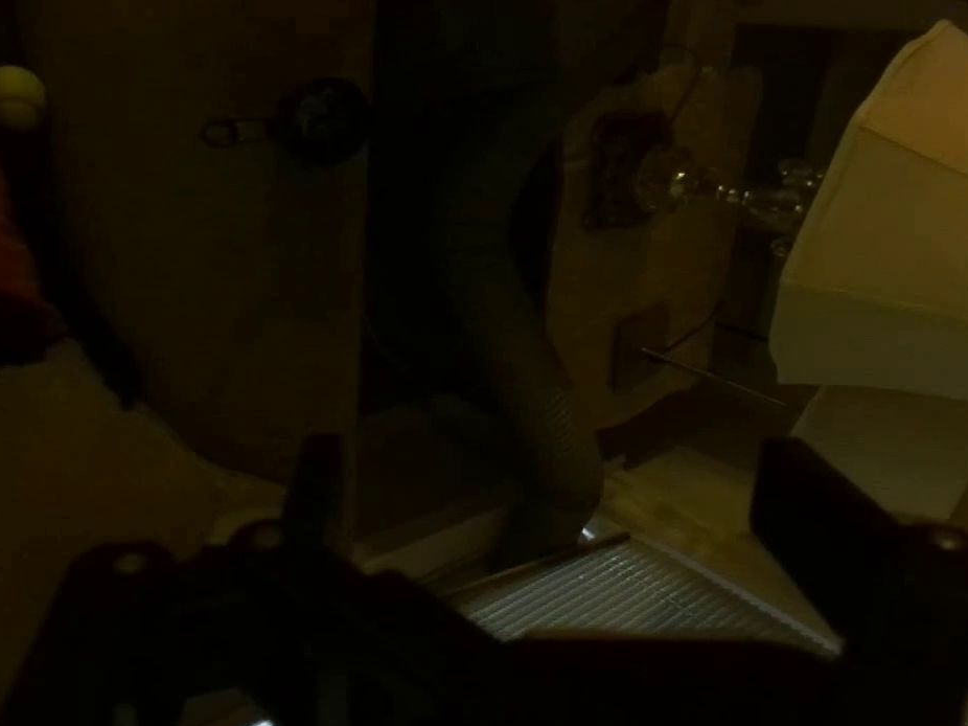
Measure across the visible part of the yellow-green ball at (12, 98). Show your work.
Real span ≈ 6.2 cm
Edges: (3, 126), (22, 68)
Span in pixels = sqrt((22 - 3)^2 + (126 - 68)^2) = 61 px
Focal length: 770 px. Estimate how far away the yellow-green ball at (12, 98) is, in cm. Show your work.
Depth = focal length * real span / span in pixels = 770 * 6.2 / 61 = 78.3 cm
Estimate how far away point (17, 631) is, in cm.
61.4
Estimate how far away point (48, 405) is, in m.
0.75
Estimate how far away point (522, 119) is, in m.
1.02
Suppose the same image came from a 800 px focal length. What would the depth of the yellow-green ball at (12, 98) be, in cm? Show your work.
Depth = focal length * real span / span in pixels = 800 * 6.2 / 61 = 81.3 cm
